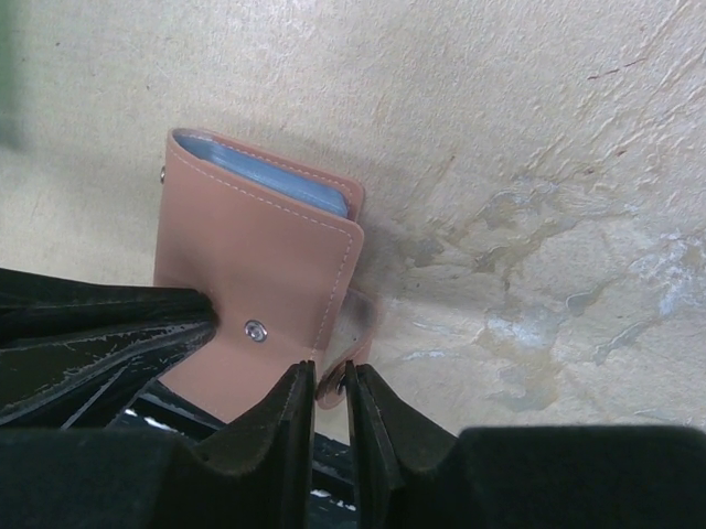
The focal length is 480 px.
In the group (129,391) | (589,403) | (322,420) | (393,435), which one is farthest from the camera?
(322,420)

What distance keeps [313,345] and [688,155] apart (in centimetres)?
12.4

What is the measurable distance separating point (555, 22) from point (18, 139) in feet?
0.69

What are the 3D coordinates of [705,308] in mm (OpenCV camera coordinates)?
(109, 14, 150)

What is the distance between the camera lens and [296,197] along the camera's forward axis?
0.510 feet

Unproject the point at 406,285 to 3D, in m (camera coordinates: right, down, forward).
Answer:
(0.019, 0.008, 0.177)

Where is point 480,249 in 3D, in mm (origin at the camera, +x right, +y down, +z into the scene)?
(43, -5, 163)

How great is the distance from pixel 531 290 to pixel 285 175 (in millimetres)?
92

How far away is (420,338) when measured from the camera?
7.27 inches

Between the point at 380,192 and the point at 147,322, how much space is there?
0.09 metres

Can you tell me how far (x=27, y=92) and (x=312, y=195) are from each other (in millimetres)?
131

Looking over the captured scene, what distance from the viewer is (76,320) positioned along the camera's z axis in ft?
0.42

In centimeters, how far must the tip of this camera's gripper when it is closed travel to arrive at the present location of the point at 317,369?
2.2

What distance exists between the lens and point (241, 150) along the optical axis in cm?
17.0

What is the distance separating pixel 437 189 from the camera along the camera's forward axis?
15.8 centimetres

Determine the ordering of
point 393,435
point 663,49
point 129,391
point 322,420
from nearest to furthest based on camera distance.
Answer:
point 393,435
point 663,49
point 129,391
point 322,420

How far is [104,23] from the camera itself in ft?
0.55

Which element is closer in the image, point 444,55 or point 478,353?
point 444,55

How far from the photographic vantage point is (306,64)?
0.15 meters

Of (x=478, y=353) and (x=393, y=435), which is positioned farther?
(x=478, y=353)

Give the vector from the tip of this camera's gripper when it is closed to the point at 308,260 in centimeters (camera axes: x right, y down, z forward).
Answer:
(-0.8, -3.0, 0.4)

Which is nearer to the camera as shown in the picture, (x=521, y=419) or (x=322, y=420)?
(x=521, y=419)

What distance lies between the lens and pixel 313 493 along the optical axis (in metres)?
0.24

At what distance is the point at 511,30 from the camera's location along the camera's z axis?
13.4 centimetres

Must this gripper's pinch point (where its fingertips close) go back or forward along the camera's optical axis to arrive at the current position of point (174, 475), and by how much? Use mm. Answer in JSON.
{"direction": "back", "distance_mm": 112}

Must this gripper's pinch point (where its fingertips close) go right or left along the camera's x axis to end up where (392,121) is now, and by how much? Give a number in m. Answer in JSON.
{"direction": "right", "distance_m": 0.019}
